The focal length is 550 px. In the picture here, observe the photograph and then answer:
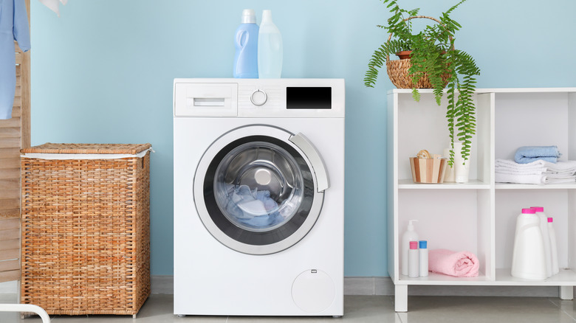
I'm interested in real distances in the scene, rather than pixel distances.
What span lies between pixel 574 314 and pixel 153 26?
2320 millimetres

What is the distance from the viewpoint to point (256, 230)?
221 centimetres

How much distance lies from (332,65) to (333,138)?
1.81 feet

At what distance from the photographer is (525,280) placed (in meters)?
2.37

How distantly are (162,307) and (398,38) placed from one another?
1.63m

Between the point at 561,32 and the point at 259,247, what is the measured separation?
5.73 feet

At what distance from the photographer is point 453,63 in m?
2.21

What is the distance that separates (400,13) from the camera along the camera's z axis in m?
2.25

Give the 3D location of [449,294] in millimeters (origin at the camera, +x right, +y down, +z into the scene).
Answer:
(782, 646, 2646)

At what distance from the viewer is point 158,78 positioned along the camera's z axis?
2.65 m

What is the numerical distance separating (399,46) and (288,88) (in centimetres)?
54

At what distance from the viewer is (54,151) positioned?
7.26 ft

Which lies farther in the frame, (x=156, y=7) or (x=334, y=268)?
(x=156, y=7)

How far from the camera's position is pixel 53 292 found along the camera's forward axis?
2.27m

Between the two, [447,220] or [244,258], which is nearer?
[244,258]

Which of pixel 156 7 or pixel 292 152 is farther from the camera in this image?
pixel 156 7

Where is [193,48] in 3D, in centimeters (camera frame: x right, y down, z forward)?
(-45, -55, 264)

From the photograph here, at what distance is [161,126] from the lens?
2.65 meters

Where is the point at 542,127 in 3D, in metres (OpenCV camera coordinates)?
(1.21, -0.16, 2.60)

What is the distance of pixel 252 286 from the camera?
7.34 ft

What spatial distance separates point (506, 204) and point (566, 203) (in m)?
0.28
